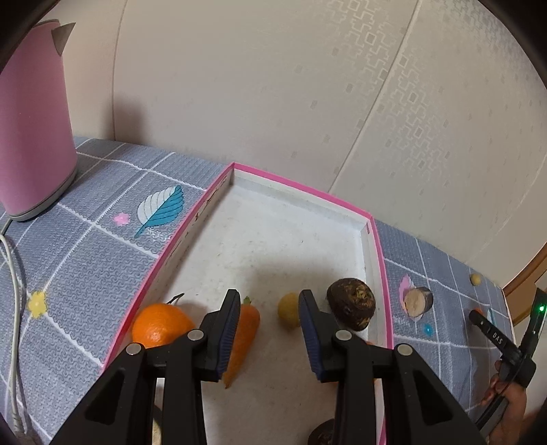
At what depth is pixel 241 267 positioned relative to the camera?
0.586ft

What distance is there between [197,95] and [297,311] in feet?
0.914

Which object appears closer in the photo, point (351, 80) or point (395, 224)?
point (351, 80)

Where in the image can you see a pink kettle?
(32, 126)

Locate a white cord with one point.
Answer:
[16,308]

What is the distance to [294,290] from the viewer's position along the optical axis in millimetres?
178

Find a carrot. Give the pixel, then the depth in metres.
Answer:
(244, 337), 0.127 metres

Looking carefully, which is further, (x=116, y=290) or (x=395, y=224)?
(x=395, y=224)

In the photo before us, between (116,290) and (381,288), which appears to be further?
(381,288)

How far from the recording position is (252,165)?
0.287 meters

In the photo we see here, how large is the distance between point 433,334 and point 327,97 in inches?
12.43

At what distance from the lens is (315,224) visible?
9.50 inches

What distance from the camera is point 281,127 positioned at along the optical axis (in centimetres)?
24.0

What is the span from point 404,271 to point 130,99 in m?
0.477

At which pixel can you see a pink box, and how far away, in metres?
[212,205], 0.212 metres

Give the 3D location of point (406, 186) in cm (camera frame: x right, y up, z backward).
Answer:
(20.1, 7.7, -25.4)

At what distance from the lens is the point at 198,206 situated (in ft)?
0.575

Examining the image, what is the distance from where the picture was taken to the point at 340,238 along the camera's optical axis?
237 mm

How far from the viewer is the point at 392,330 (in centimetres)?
14.1

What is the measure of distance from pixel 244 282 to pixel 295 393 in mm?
99

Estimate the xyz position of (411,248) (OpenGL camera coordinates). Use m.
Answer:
(0.223, -0.015, -0.277)
